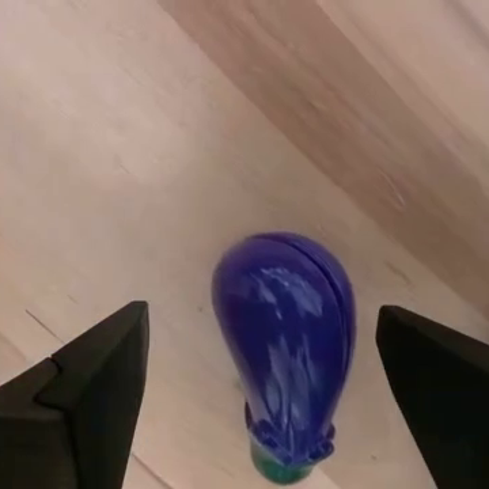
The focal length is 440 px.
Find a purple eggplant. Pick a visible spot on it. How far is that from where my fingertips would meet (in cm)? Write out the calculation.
Where the fingertips would meet: at (262, 324), depth ≈ 10.9 cm
Purple eggplant: at (285, 326), depth ≈ 10.6 cm
Ahead = object depth - fingertip depth = 10.6 - 10.9 = -0.3 cm
Right of the fingertips ≈ 0.5 cm
Down from the fingertips ≈ 0.0 cm
Straight-line distance = √(ahead² + right² + down²) = √((-0.3)² + 0.5² + 0.0²) = 0.6 cm
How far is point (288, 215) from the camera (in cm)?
12.8
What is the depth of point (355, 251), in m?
0.128
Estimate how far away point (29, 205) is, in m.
0.138
